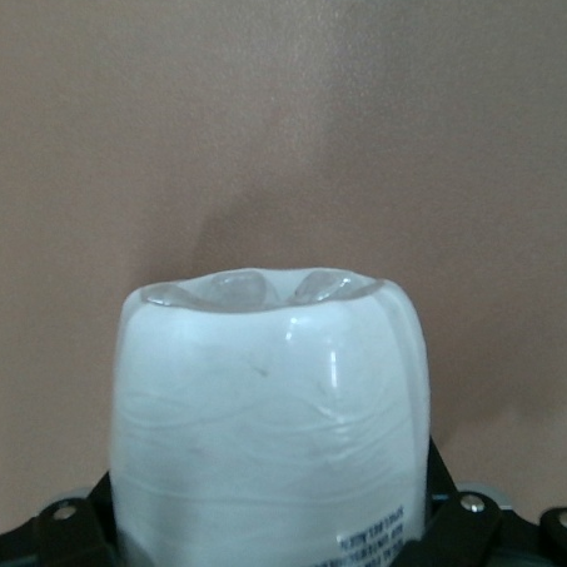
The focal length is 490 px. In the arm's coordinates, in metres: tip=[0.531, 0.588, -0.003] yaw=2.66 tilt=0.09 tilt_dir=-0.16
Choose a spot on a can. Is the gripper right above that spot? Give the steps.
Can: at (267, 391)
Going straight down, the gripper lands at: (282, 444)
Error right in the picture ≈ 0.004 m
Error up in the picture ≈ 0.038 m
Picture right, in the arm's axes = (cos(yaw), sin(yaw)) = (cos(2.66), sin(2.66)) = (-0.886, 0.463)
Picture up, in the arm's axes = (-sin(yaw), cos(yaw)) = (-0.463, -0.886)
Move = error right × picture right + error up × picture up = 0.004 × (-0.886, 0.463) + 0.038 × (-0.463, -0.886) = (-0.021, -0.032) m
Goal = tip + move = (0.531, 0.588) + (-0.021, -0.032) = (0.510, 0.556) m
Distance to move = √((-0.021)² + (-0.032)²) = 0.038 m
Lined up (within 0.02 m)? 0.038 ≥ 0.02, so no
